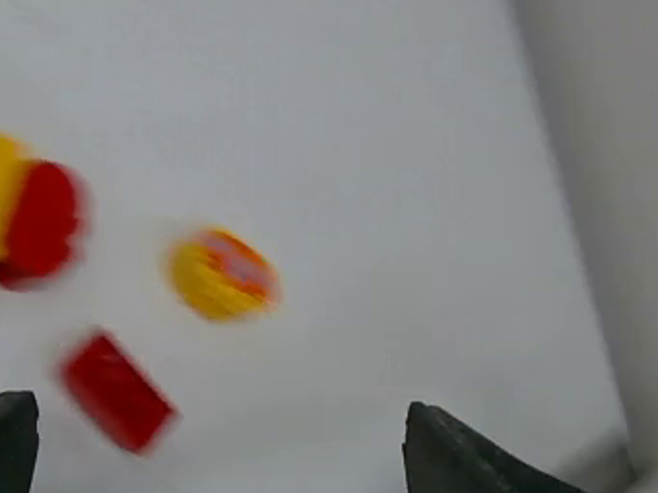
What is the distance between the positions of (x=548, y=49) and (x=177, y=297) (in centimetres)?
59.2

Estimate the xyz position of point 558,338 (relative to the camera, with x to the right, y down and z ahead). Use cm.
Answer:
(21.6, 8.9, 74.6)

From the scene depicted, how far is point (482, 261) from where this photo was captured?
68.6 centimetres

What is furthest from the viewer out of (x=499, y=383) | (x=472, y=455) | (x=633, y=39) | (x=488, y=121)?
(x=633, y=39)

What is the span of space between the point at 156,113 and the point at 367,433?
0.843ft

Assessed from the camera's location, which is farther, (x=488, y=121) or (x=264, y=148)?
(x=488, y=121)

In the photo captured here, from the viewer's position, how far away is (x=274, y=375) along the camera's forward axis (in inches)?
18.96

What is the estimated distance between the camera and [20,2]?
0.421 metres

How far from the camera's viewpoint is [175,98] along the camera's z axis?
1.587 ft

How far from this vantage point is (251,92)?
534 mm

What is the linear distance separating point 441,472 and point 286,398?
373mm

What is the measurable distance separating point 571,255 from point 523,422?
21.1cm

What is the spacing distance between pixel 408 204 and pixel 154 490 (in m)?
0.325

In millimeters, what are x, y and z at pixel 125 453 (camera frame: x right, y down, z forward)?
(-109, 110, 391)

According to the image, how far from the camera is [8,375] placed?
358mm

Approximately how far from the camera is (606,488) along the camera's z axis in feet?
2.477

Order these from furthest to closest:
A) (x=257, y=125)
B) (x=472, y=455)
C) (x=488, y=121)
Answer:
(x=488, y=121)
(x=257, y=125)
(x=472, y=455)

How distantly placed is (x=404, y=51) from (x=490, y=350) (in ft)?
0.867

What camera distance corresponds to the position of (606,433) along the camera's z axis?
775 millimetres

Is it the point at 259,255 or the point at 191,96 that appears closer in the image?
the point at 259,255

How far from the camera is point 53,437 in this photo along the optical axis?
0.365m

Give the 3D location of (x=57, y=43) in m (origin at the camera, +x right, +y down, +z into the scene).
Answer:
(-0.154, -0.115, 0.431)

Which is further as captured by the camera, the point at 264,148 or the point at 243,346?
the point at 264,148
